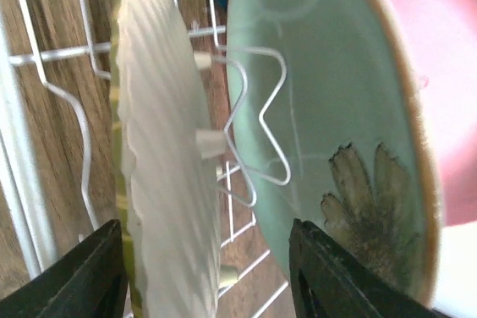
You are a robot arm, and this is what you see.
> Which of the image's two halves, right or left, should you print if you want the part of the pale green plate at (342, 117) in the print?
Right
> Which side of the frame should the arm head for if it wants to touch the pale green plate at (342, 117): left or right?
Right
